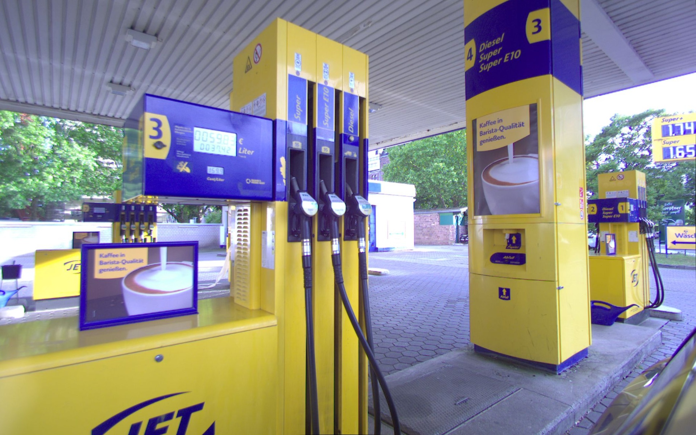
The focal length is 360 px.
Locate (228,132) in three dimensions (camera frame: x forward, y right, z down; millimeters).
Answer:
(1364, -433, -296)

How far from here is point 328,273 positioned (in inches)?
412

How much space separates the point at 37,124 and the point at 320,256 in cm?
3052

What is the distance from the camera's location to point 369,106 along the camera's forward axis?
176 cm

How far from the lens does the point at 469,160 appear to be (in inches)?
153

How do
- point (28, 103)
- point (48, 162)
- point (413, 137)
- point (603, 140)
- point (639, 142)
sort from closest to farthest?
1. point (28, 103)
2. point (413, 137)
3. point (603, 140)
4. point (639, 142)
5. point (48, 162)

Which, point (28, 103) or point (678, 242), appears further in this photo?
point (678, 242)

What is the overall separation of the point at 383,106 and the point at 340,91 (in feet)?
1.05

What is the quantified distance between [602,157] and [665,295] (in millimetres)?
18920

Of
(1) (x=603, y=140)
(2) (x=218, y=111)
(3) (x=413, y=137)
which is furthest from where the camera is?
(1) (x=603, y=140)

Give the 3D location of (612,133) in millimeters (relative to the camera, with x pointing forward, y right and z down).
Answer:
(24675, 18442, -5239)

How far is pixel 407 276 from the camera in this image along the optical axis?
1073 cm

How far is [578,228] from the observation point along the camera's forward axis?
3.57 m

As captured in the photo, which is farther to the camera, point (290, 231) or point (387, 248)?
point (387, 248)

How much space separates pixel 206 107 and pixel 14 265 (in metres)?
7.55

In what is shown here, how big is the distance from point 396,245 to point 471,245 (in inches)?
824

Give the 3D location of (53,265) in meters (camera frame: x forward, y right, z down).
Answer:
(6.45, -5.19, 0.90)

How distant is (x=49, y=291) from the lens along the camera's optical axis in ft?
21.0

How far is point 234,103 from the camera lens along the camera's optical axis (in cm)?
136

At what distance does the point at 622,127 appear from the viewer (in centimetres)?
2226

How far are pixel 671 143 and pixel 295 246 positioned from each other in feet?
62.0

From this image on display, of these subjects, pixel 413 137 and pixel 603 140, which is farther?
pixel 603 140

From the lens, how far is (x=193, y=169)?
4.66 feet
